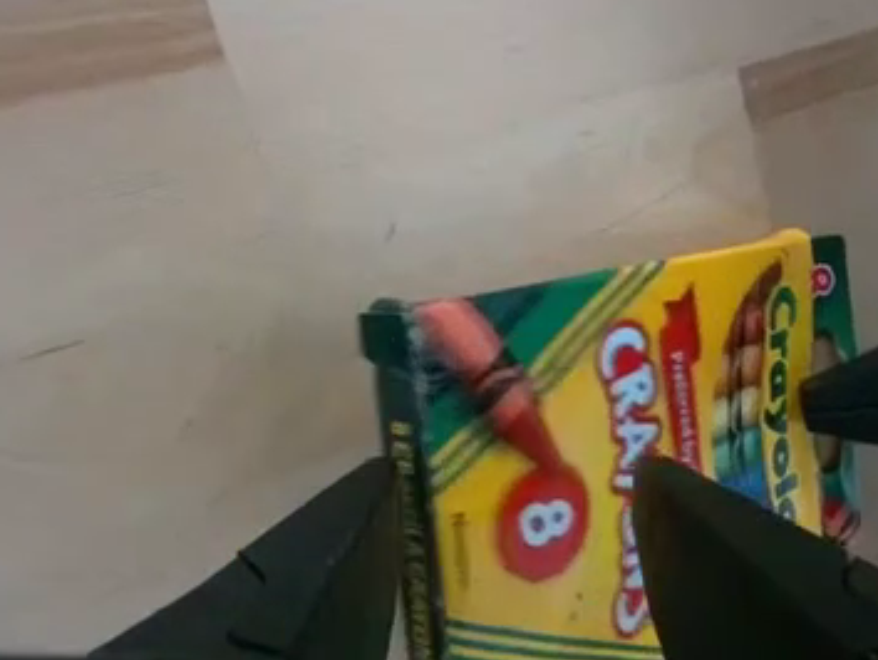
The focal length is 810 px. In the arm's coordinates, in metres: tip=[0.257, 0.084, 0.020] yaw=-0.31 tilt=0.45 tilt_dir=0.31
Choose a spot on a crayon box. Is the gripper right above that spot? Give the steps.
Crayon box: pixel (551, 378)
Going straight down, the gripper lands at: (499, 470)
Error right in the image ≈ 0.011 m
Error up in the image ≈ 0.013 m
Image right, in the arm's axes = (cos(yaw), sin(yaw)) = (cos(-0.31), sin(-0.31)) = (0.952, -0.305)
Image up, in the arm's axes = (-sin(yaw), cos(yaw)) = (0.305, 0.952)
Move = error right × image right + error up × image up = 0.011 × (0.952, -0.305) + 0.013 × (0.305, 0.952) = (0.014, 0.009) m
Goal = tip + move = (0.257, 0.084) + (0.014, 0.009) = (0.271, 0.093) m
Distance to move = √(0.014² + 0.009²) = 0.017 m
Lined up (within 0.02 m)? 0.017 < 0.02, so yes
